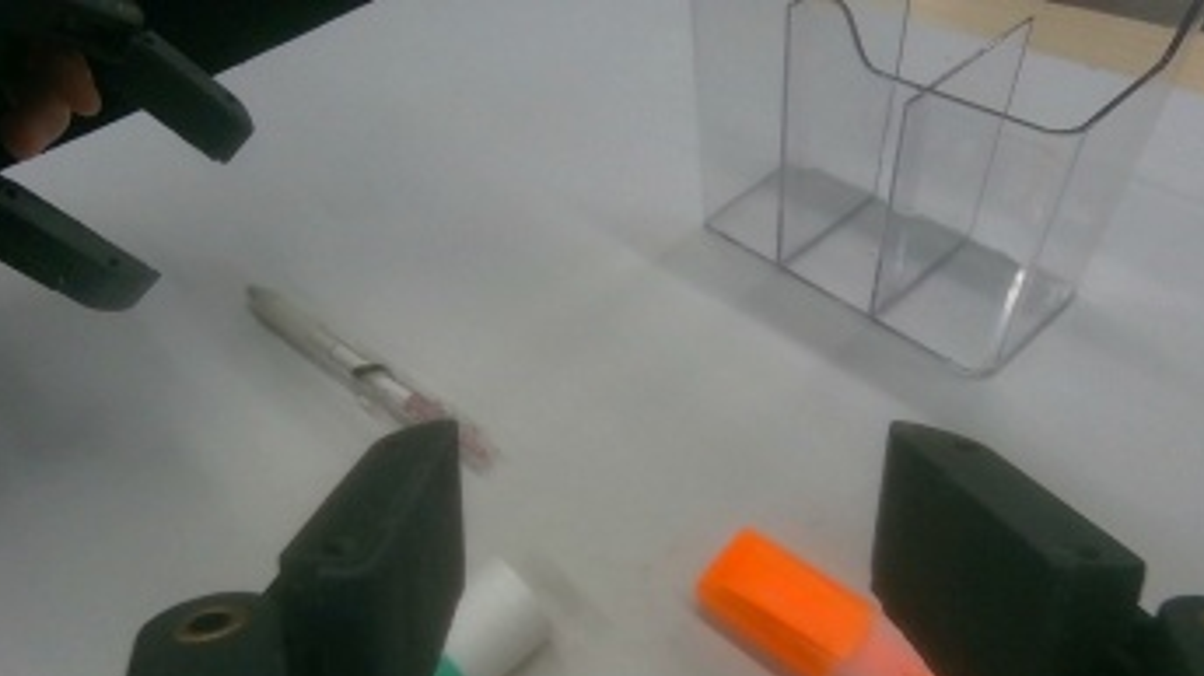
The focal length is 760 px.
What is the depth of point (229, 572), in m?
0.233
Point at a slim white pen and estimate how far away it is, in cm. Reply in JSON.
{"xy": [383, 390], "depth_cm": 26.9}
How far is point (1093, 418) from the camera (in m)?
0.227
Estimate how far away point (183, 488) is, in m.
0.257
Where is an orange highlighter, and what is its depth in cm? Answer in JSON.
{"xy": [806, 621], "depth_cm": 18.5}
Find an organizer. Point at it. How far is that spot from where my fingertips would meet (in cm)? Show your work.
Where the fingertips would meet: at (660, 465), depth ≈ 11.2 cm
Organizer: at (925, 131), depth ≈ 20.0 cm
Forward = object depth - fingertip depth = 20.0 - 11.2 = 8.8 cm
Right of the fingertips ≈ 7.7 cm
Down from the fingertips ≈ -8.3 cm
Straight-line distance = sqrt(forward^2 + right^2 + down^2) = sqrt(8.8^2 + 7.7^2 + (-8.3)^2) = 14.3 cm
